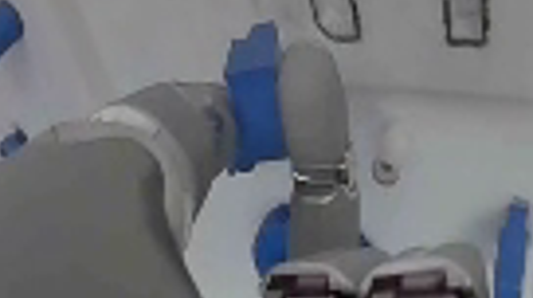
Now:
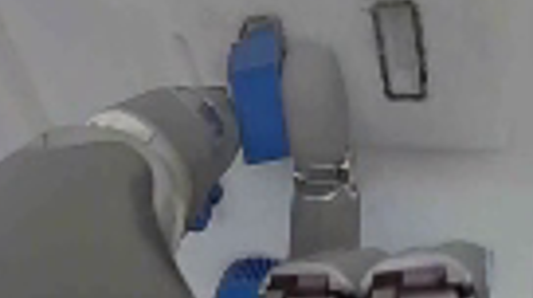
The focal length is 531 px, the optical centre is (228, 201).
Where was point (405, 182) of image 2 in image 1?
[458, 130]
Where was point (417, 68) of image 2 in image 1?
[479, 15]
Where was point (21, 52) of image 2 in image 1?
out of view
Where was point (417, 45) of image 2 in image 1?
out of view
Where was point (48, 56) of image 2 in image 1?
out of view
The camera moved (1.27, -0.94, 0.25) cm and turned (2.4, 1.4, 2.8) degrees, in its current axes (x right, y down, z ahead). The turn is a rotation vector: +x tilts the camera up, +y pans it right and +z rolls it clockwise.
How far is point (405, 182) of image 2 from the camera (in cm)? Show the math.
Match in image 1: (458, 130)
Lens distortion: too large to triangulate
Estimated depth: about 15.6 cm
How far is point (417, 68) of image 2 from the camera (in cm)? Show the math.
Match in image 1: (479, 15)
Lens distortion: too large to triangulate
Estimated depth: about 12.4 cm
